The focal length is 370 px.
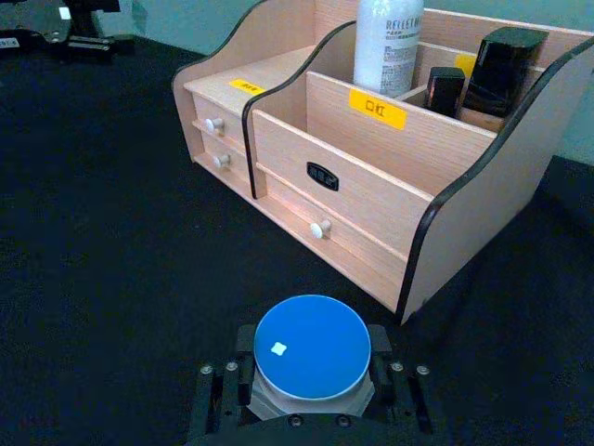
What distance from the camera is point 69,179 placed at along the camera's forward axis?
0.381 meters

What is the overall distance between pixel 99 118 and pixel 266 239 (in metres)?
0.344

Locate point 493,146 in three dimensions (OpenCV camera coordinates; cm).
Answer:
(10.6, -4.1, 19.3)

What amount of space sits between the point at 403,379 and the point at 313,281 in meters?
0.137

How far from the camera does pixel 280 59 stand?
15.25 inches

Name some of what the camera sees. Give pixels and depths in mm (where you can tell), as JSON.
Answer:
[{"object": "tiered storage box", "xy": [371, 158]}, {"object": "facial cleanser", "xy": [389, 42], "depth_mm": 244}, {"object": "watermelon frost", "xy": [311, 347], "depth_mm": 144}, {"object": "yellow label", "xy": [378, 109], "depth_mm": 255}]

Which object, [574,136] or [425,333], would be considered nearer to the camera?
[425,333]

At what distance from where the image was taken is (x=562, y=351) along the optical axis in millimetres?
214

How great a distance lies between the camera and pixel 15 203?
1.161 feet

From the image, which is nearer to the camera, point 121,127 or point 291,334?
point 291,334

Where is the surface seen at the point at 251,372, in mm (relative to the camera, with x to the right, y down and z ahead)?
(-16, 57, 139)

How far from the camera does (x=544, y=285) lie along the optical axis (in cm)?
24.9

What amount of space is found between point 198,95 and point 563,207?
0.334 m

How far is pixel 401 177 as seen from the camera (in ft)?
0.877

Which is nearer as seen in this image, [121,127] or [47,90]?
[121,127]

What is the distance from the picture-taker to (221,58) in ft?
1.171

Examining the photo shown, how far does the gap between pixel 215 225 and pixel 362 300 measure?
0.467 feet

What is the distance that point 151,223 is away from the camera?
1.057 ft
